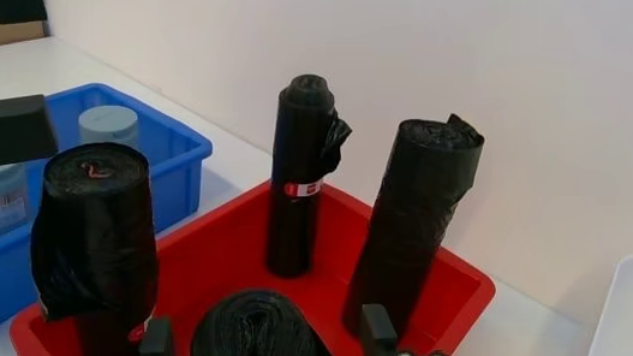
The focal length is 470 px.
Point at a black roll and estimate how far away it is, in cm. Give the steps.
Pixel: (435, 154)
Opposite edges: (372, 214), (443, 236)
Apparent size = √((443 − 372)² + (236 − 214)²) = 74 px
Actual size ≈ 4.3 cm
Distance = focal length × actual size ÷ apparent size = 470 × 4.3 ÷ 74 = 27.3 cm
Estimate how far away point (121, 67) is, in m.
0.682
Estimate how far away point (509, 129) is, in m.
0.360
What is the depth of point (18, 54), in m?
0.714
